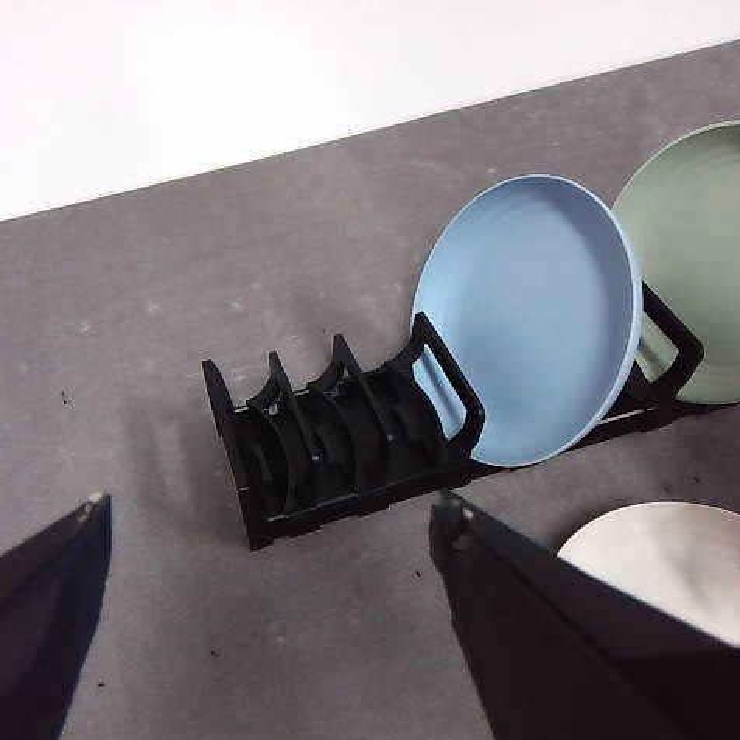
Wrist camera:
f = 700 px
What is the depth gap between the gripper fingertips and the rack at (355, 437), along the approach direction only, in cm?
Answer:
36.7 cm
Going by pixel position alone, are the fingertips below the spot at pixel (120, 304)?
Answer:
yes
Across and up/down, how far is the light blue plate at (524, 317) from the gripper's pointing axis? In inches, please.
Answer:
right 7.1 in / down 2.7 in
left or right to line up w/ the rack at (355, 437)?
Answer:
right
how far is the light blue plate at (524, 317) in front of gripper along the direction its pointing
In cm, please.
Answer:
37.7 cm
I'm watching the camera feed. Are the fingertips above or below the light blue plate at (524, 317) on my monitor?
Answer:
below
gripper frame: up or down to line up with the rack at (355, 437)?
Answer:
down
